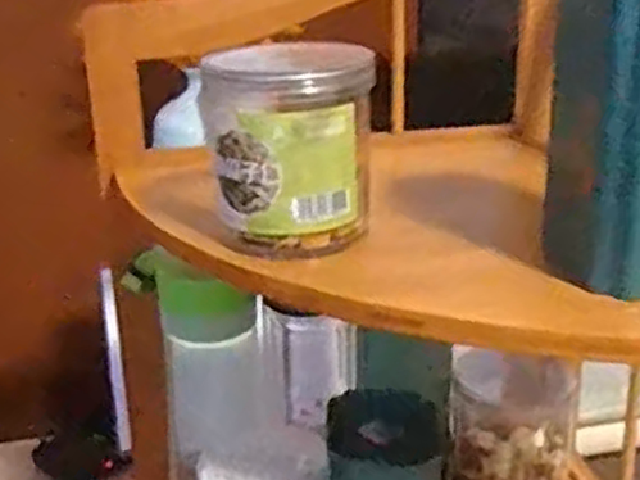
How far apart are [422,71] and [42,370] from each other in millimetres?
800

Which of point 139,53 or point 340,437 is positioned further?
point 139,53

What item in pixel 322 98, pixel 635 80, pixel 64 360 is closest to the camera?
pixel 635 80

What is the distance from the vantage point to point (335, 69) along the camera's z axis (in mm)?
432

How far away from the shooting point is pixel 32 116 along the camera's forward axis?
1.299 m

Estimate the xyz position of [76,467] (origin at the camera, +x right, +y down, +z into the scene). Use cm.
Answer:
(-33.6, 31.4, 122.2)

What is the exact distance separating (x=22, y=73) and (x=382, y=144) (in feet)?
2.677

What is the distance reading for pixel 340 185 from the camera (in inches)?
17.16

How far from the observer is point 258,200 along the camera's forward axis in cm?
43.6

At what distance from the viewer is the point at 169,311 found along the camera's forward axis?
24.51 inches

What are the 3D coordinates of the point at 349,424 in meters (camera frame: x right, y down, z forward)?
(0.018, 0.111, 0.541)

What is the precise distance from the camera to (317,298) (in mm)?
421

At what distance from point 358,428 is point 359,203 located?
0.157 metres

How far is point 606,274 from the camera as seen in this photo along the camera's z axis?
1.277 feet

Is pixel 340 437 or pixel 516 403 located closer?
pixel 340 437

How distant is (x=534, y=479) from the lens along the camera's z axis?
64.5 cm

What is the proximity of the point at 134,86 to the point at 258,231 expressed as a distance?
21.1cm

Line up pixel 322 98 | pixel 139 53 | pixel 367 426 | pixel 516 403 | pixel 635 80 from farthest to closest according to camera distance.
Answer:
pixel 516 403, pixel 139 53, pixel 367 426, pixel 322 98, pixel 635 80

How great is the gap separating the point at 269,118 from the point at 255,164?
0.024m

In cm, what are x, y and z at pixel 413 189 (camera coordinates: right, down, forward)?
(6.0, -3.3, 58.3)

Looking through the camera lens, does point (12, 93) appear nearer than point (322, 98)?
No

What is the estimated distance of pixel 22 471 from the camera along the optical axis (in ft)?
3.998

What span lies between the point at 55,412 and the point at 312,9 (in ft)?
2.679
